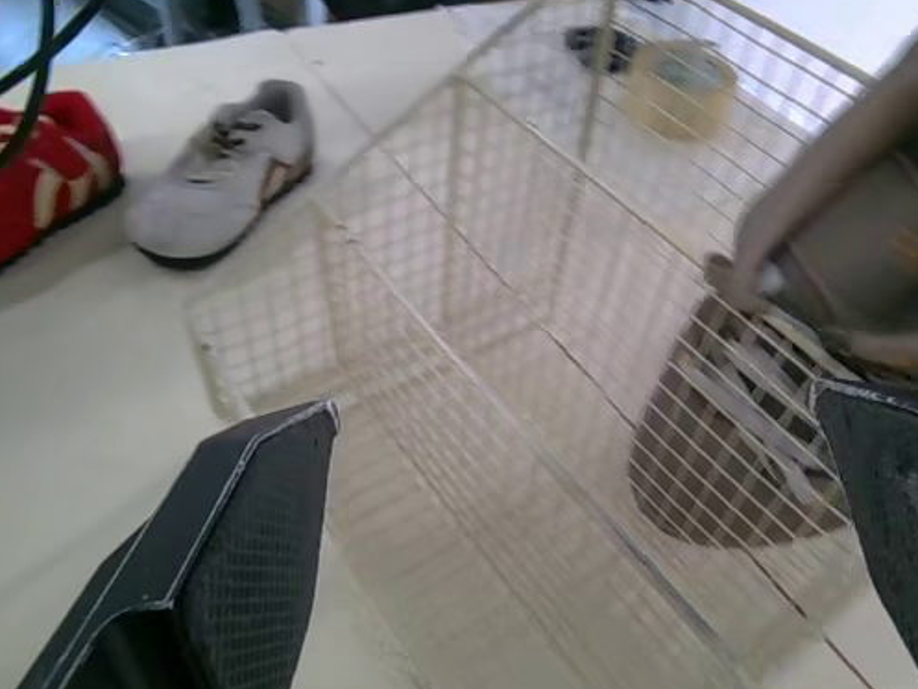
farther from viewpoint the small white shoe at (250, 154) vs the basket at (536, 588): the small white shoe
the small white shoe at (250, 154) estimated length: 15.2 centimeters
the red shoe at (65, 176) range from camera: 43.9 centimeters
